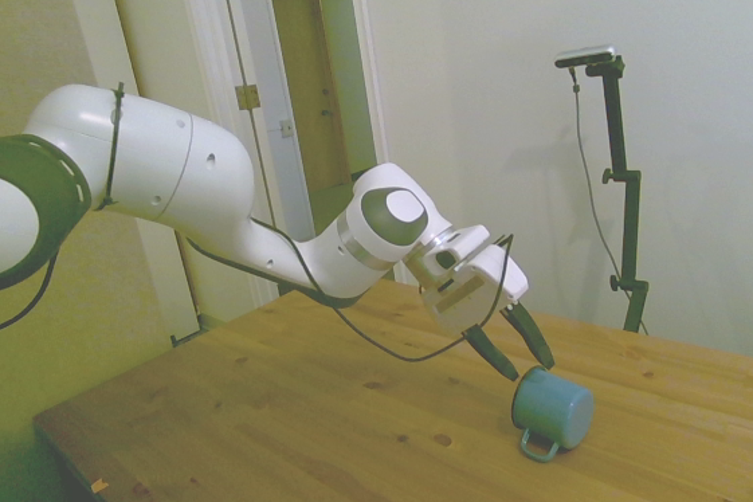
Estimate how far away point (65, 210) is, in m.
0.382
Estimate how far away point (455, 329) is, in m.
0.769
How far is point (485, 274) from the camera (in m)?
0.648
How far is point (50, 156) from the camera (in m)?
0.388
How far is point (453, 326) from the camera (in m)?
0.770
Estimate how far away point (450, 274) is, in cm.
69.3
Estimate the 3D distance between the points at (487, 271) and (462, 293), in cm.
8.5
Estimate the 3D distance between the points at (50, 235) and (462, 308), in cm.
49.4
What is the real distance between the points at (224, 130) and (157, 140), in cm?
7.2
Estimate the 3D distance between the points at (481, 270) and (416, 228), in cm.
9.4
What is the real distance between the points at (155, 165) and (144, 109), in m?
0.052
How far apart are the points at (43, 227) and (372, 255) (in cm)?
34.0
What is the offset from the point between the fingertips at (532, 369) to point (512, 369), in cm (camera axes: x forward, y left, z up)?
3.4, 2.1, -1.0
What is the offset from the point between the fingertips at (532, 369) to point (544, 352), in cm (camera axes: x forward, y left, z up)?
-3.9, -0.7, 3.4
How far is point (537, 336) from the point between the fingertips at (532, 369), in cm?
6.5
